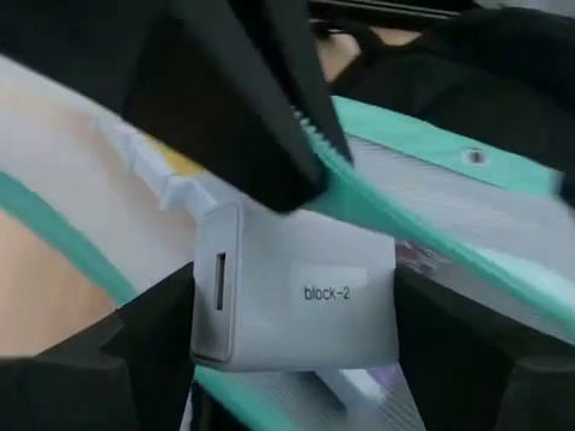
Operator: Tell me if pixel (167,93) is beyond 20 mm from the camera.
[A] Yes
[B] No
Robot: [A]
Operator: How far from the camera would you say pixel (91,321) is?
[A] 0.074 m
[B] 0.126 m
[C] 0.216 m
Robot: [C]
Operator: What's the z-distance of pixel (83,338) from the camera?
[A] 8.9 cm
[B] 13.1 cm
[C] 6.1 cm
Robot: [C]
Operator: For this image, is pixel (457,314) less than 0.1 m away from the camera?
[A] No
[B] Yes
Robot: [B]
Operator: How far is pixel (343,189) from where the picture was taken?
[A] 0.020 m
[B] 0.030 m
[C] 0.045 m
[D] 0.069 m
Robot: [D]
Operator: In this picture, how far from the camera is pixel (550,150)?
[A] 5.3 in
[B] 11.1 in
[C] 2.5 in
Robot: [B]
